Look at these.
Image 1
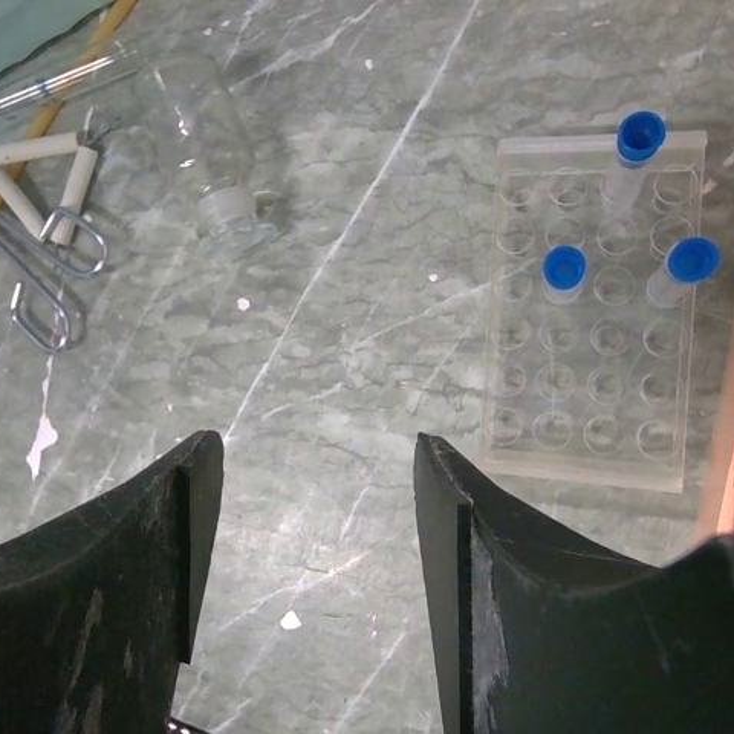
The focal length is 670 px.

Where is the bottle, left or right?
left
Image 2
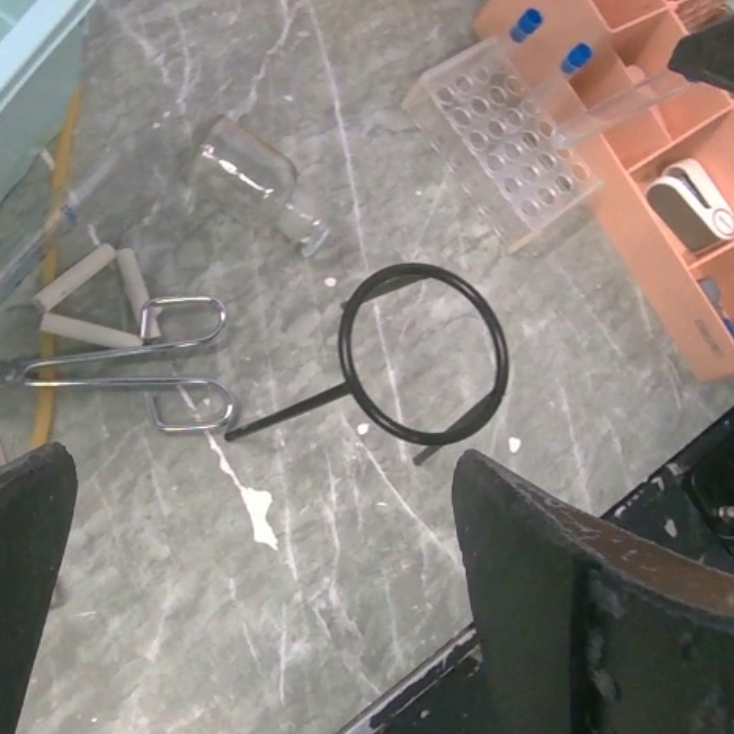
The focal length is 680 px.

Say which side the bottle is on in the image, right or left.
left
